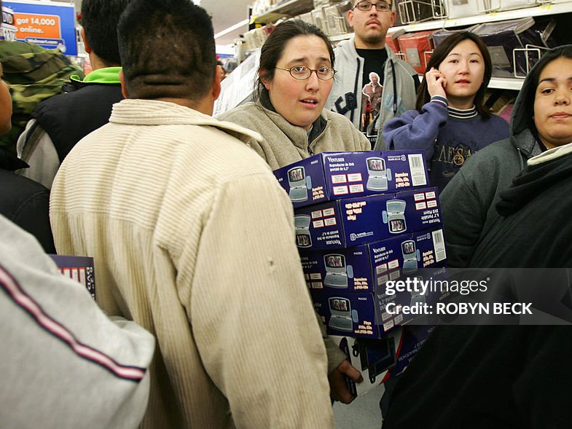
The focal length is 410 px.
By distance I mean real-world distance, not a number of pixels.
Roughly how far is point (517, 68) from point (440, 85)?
50 centimetres

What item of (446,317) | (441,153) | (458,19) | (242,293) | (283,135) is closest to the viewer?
(242,293)

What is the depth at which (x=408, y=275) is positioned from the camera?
44.2 inches

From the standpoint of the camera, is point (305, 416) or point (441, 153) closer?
point (305, 416)

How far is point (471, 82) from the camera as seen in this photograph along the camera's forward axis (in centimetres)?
198

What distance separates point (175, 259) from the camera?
0.79m

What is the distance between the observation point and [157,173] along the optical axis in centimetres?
83

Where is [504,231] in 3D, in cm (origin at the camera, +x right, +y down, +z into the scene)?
(48, 4, 88)

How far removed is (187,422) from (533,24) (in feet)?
7.56

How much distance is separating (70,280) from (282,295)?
0.41 meters

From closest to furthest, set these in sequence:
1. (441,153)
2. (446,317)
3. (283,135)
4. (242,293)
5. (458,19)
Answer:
(242,293) → (446,317) → (283,135) → (441,153) → (458,19)

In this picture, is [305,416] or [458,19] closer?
[305,416]

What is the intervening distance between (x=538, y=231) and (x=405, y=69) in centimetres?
210

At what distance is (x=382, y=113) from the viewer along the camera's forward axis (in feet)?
8.14

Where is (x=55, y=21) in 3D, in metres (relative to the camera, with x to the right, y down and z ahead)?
(-2.87, -2.41, 5.26)

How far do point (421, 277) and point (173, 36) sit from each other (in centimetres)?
88

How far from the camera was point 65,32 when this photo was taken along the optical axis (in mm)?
5407

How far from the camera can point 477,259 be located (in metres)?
0.99

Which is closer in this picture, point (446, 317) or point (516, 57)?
point (446, 317)

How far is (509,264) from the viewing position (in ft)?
2.60

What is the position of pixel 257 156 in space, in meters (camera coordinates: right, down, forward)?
(-0.06, -0.12, 0.86)

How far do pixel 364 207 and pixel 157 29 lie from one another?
2.10ft

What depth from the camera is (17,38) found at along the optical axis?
4.91 meters
